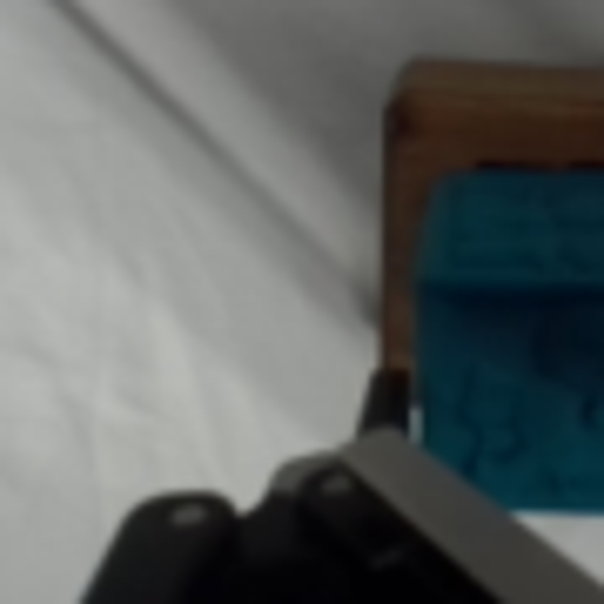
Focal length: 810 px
Query: For this image, determine the depth of the wooden block at column 580, row 130. Tell me briefly.
Result: 171mm, roughly.
Query: Estimate how far from the lens pixel column 157, row 278 is. Answer in a sentence.
Result: It's roughly 261mm from the lens.
Query: Which is further into the scene, pixel column 453, row 365 or pixel column 77, row 560? Answer in a sentence.
Result: Pixel column 77, row 560 is the farther one.
